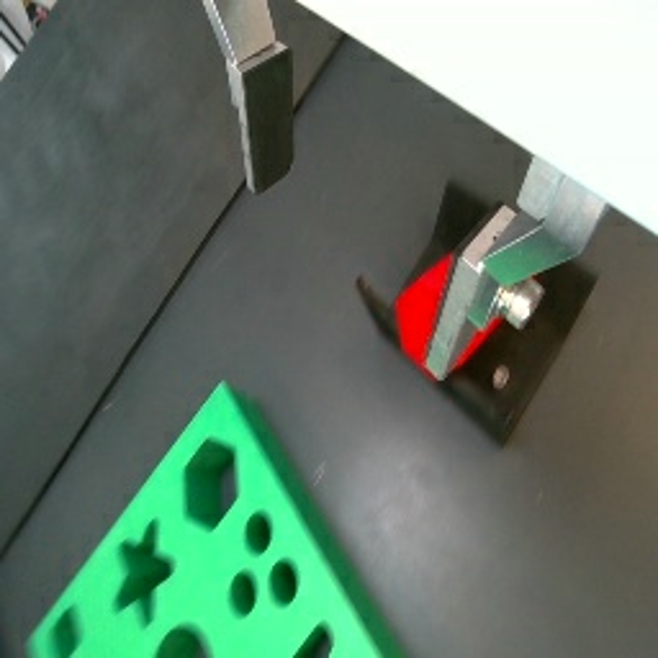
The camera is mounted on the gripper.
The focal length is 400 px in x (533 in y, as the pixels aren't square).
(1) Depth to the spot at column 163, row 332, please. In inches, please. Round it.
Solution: 17
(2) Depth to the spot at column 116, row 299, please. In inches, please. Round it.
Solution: 17
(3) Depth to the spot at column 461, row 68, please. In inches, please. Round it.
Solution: 3
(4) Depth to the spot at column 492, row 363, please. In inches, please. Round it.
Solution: 12
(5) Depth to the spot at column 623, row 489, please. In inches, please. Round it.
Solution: 10
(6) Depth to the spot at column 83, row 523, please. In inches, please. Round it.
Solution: 16
